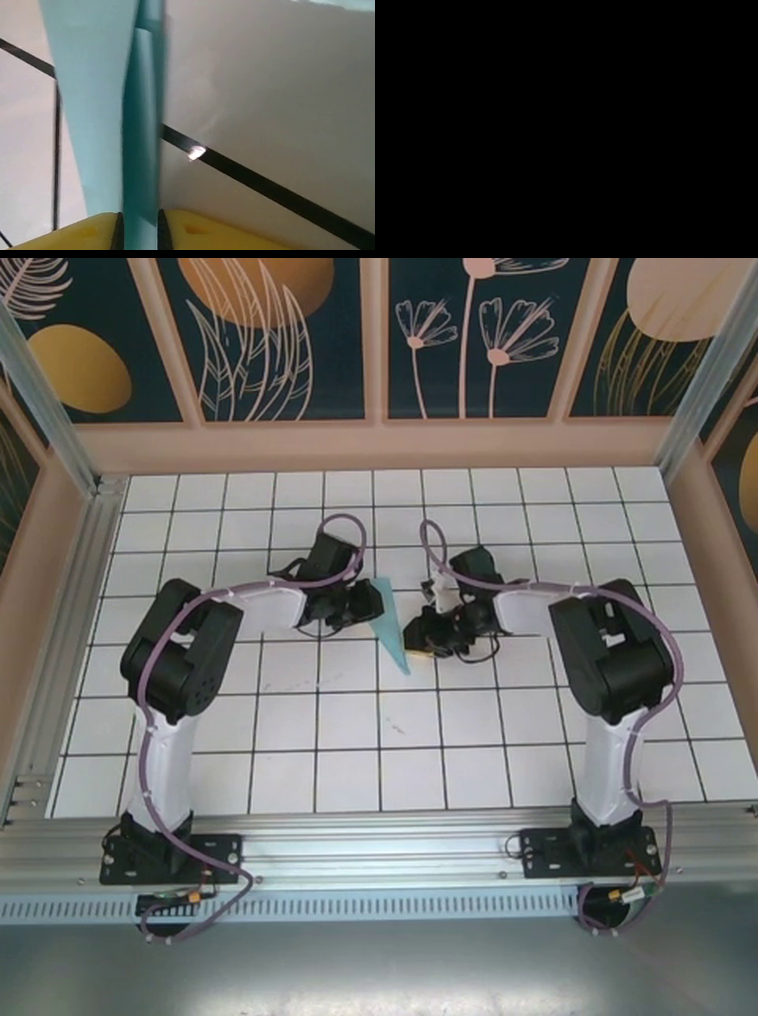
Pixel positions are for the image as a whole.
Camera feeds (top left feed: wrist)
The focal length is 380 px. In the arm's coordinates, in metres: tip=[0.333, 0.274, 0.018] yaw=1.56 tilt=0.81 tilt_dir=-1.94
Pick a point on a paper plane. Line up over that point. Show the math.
Paper plane: at (91, 32)
Where the gripper would land: (156, 222)
Error right in the image: about -0.023 m
Error up in the image: about 0.048 m
Image right, in the arm's axes = (cos(yaw), sin(yaw)) = (cos(1.56), sin(1.56)) = (0.011, 1.000)
Image up, in the arm's axes = (-sin(yaw), cos(yaw)) = (-1.000, 0.011)
Move = error right * image right + error up * image up = -0.023 * (0.011, 1.000) + 0.048 * (-1.000, 0.011) = (-0.048, -0.022) m
Goal = tip + move = (0.333, 0.274) + (-0.048, -0.022) = (0.285, 0.252) m
Distance to move = sqrt((-0.048)^2 + (-0.022)^2) = 0.053 m
Lined up already (within 0.02 m)? 0.053 >= 0.02, so no
